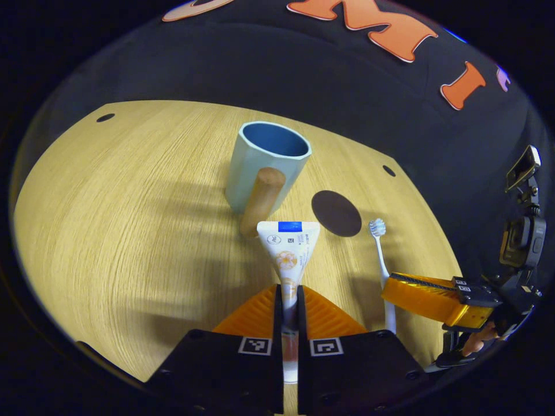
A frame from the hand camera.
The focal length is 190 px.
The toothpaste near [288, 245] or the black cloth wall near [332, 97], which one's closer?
toothpaste
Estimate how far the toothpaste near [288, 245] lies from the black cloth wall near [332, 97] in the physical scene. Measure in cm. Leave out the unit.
48.7
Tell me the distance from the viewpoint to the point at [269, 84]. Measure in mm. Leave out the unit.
394
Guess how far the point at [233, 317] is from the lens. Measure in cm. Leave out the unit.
9.2
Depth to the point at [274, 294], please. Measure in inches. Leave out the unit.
4.8
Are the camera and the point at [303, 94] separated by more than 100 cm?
No
